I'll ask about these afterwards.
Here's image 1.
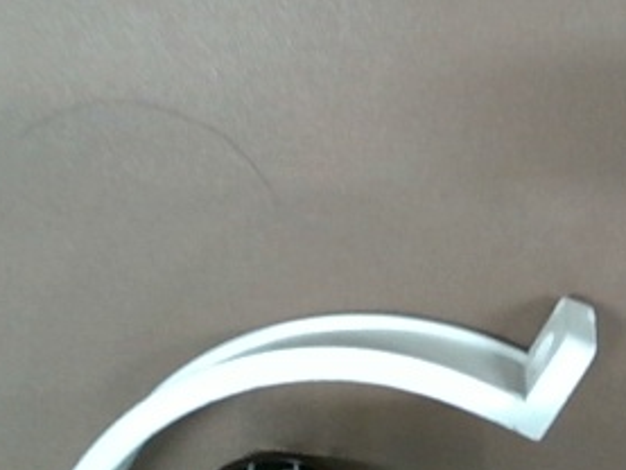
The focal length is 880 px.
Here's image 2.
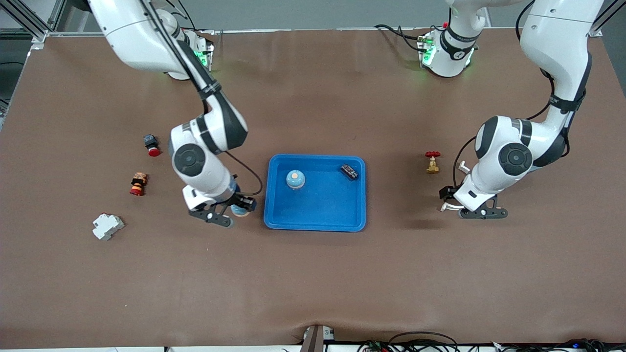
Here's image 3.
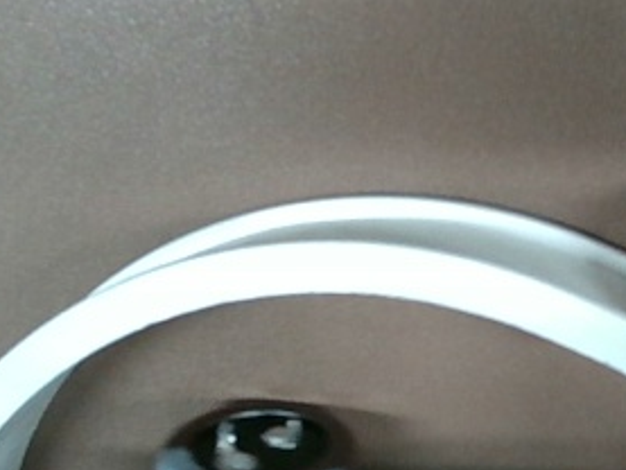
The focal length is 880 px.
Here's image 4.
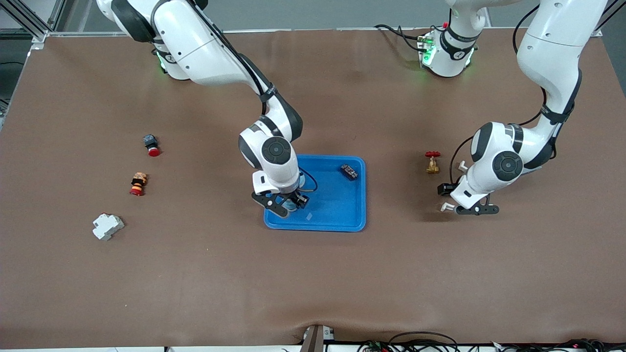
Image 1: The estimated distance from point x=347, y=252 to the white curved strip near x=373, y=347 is three centimetres.
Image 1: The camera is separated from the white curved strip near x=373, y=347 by nineteen centimetres.
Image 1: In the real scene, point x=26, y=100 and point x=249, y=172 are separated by six centimetres, point to point.
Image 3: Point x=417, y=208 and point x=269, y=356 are four centimetres apart.
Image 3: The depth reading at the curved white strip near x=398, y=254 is twelve centimetres.
